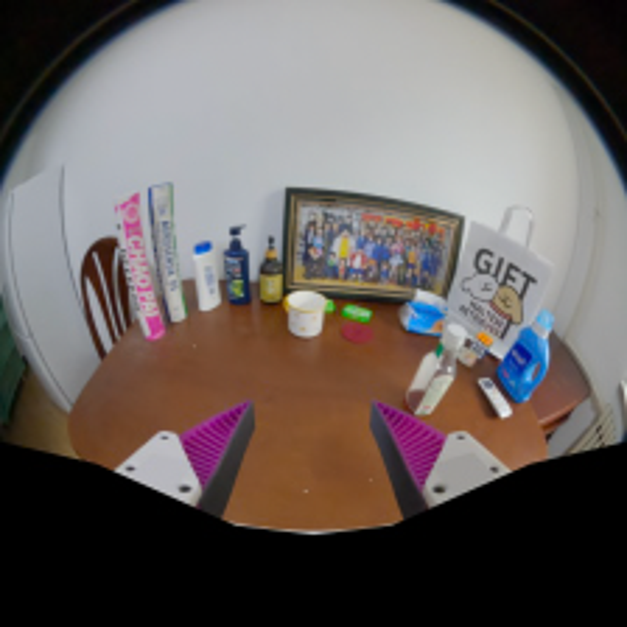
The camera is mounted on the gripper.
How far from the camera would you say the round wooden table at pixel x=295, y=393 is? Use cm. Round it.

47 cm

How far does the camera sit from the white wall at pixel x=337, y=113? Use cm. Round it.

56 cm

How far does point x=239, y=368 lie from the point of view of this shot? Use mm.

513 mm

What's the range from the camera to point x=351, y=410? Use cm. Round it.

45 cm

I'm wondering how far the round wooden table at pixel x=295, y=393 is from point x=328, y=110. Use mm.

794 mm

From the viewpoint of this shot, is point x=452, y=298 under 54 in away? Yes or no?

yes

